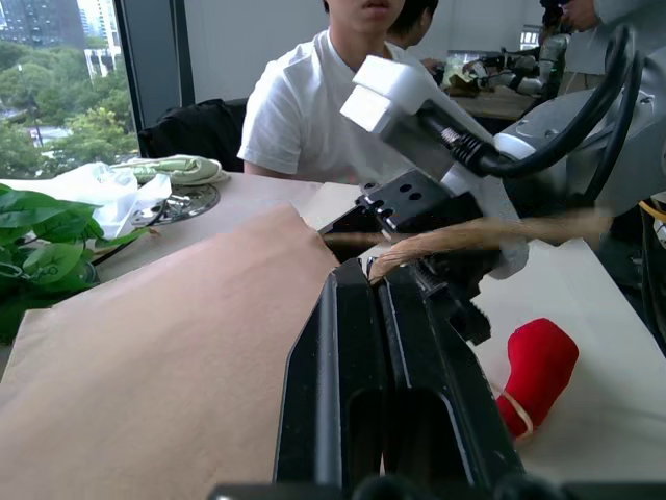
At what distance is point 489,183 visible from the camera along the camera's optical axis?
0.556 ft

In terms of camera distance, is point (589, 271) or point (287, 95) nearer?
point (589, 271)

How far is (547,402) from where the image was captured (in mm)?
252

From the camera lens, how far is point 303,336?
6.9 centimetres

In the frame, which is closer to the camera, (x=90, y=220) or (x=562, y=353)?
(x=562, y=353)

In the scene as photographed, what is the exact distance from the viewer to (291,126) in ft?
2.776

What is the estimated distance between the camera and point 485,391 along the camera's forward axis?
0.061 meters

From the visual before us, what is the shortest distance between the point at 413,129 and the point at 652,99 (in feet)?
0.399

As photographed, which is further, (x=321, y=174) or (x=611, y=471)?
(x=321, y=174)

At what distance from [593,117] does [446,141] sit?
5.0cm

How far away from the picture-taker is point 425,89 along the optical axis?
0.142 metres

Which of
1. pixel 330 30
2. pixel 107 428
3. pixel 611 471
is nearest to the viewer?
pixel 107 428

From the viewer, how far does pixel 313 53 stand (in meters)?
0.840

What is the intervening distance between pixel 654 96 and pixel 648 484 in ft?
0.646

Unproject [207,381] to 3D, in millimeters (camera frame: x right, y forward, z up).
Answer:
(-39, 131, -41)

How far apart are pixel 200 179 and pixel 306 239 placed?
49.9cm

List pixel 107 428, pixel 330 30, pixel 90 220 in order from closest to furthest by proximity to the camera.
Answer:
pixel 107 428 → pixel 90 220 → pixel 330 30

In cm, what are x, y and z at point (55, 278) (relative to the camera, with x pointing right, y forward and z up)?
(-22.5, 33.3, -2.1)

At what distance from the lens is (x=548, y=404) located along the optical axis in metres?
0.252

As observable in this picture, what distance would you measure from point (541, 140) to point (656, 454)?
212 millimetres

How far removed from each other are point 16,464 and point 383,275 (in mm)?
133

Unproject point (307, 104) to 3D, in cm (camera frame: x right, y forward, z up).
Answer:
(-4.9, 85.3, 30.9)

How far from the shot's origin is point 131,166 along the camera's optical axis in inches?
24.23
